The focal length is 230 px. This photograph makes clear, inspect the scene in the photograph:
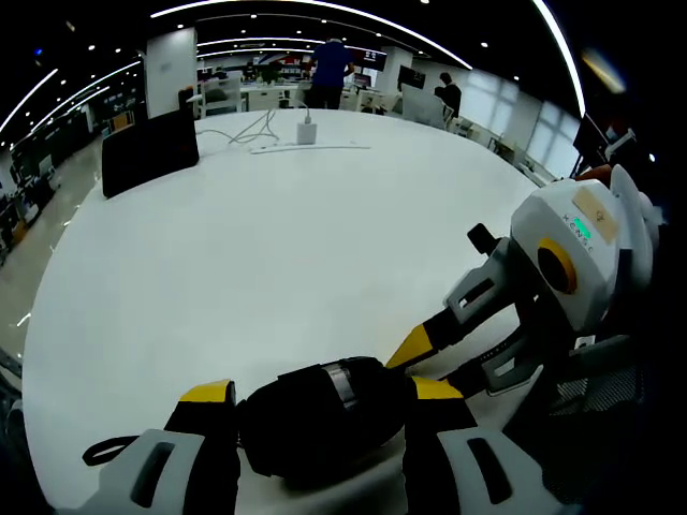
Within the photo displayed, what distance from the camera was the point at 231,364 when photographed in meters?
0.153

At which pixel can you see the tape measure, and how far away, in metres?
[318, 417], 0.071 metres

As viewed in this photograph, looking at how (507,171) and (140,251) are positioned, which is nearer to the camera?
(140,251)

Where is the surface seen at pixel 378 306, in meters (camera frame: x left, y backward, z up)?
(-0.042, -0.208, -0.033)

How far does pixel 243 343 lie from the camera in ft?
0.542

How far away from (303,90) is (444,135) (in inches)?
95.33

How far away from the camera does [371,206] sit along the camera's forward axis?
323mm

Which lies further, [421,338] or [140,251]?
[140,251]

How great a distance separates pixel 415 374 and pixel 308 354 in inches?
3.54

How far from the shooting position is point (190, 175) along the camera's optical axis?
33.9cm

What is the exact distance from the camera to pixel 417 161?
52.5 centimetres

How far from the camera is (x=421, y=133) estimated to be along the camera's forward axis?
860mm

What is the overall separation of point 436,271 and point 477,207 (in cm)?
27.7

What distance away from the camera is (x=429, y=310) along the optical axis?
212mm

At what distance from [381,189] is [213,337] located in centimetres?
33.5

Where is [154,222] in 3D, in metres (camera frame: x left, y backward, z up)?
(0.251, -0.244, 0.068)

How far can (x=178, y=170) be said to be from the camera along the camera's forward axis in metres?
0.357
